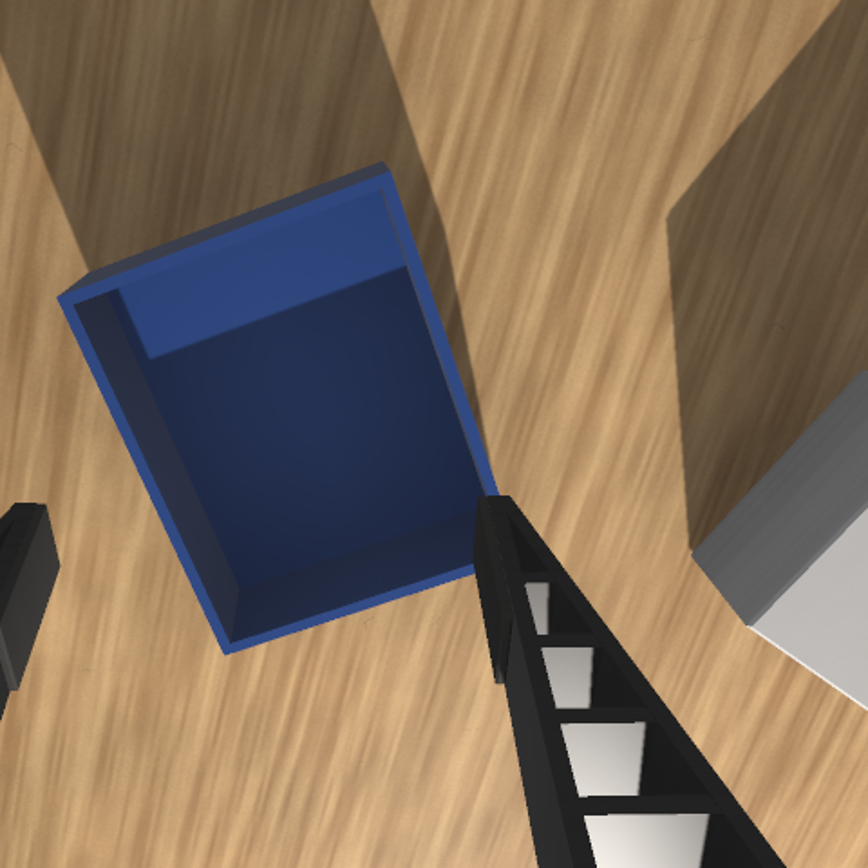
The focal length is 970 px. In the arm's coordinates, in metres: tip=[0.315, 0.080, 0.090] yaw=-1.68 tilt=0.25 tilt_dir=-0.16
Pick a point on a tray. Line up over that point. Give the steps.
Tray: pixel (292, 407)
Spot straight below the gripper: (288, 347)
Offset right in the picture ≈ 0.001 m
Offset up in the picture ≈ -0.016 m
Picture right, in the arm's axes = (cos(yaw), sin(yaw)) = (cos(-1.68), sin(-1.68)) = (-0.109, -0.994)
Picture up, in the arm's axes = (-sin(yaw), cos(yaw)) = (0.994, -0.109)
Move = offset right × picture right + offset up × picture up = 0.001 × (-0.109, -0.994) + (-0.016) × (0.994, -0.109) = (-0.016, 0.001) m
New position = tip + move = (0.315, 0.080) + (-0.016, 0.001) = (0.299, 0.081) m
Distance to move = √((-0.016)² + 0.001²) = 0.016 m
Lined up before the move (within 0.02 m)? 0.016 < 0.02, so yes
